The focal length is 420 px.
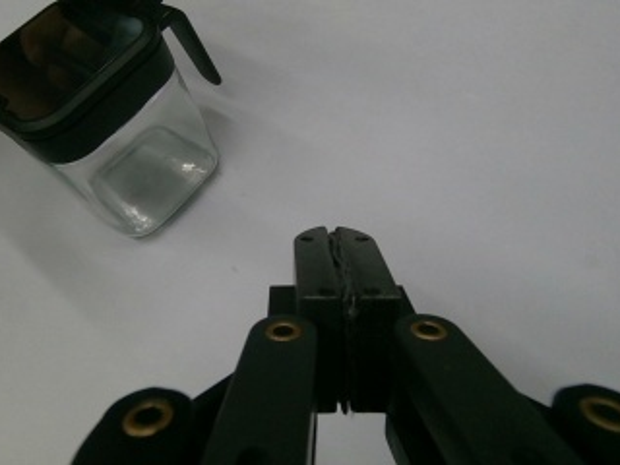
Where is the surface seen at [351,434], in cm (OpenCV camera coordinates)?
(1.5, 7.6, 15.8)

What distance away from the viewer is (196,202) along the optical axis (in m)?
0.23

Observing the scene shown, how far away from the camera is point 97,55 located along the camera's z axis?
166mm

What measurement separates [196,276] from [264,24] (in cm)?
20.1

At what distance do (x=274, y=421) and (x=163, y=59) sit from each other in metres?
0.16

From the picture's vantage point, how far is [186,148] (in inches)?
8.26

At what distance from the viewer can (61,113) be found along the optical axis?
15.1 centimetres

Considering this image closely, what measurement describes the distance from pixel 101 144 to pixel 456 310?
6.30 inches

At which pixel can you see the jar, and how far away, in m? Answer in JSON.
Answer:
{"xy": [142, 161], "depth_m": 0.189}

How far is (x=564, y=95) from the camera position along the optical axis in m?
0.23

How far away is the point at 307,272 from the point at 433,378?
0.04 m

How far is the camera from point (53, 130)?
0.493 feet

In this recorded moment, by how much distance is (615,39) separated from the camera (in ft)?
0.80

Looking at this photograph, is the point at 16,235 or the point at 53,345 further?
the point at 16,235

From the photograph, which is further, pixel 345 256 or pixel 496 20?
pixel 496 20

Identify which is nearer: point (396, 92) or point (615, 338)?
point (615, 338)

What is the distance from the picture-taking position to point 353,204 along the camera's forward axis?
213 mm

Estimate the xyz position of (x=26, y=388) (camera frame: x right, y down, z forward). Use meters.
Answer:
(-0.131, 0.072, 0.188)
